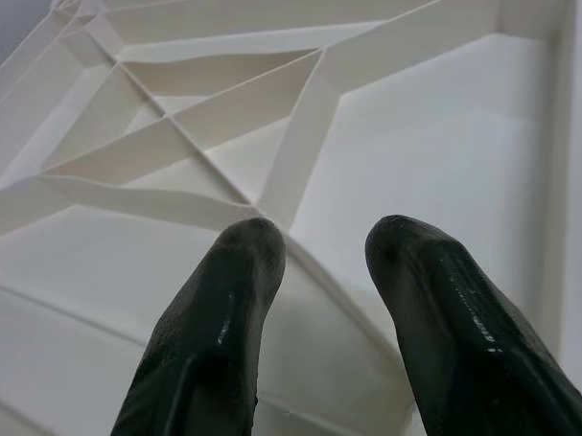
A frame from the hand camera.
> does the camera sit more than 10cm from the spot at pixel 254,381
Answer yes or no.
no
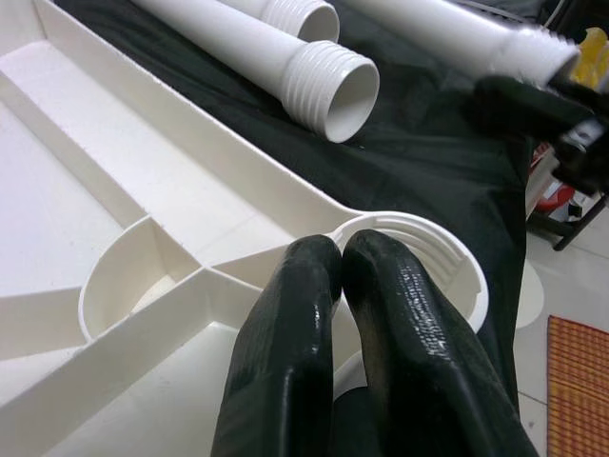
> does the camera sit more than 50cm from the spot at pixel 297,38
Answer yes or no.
no
